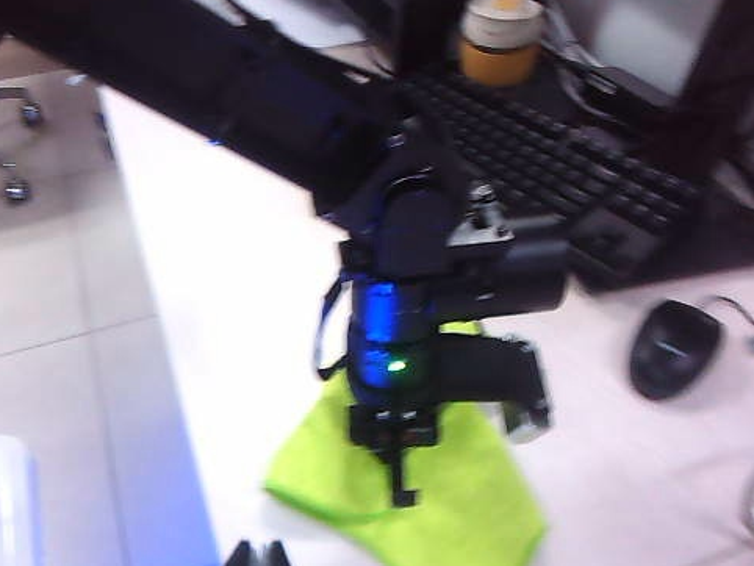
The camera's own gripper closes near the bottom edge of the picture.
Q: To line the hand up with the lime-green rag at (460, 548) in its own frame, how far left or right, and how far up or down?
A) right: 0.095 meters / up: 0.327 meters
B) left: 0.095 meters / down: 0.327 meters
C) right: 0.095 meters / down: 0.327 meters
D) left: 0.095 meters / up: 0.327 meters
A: C) right: 0.095 meters / down: 0.327 meters
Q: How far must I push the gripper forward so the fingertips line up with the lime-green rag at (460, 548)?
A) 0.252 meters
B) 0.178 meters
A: A) 0.252 meters
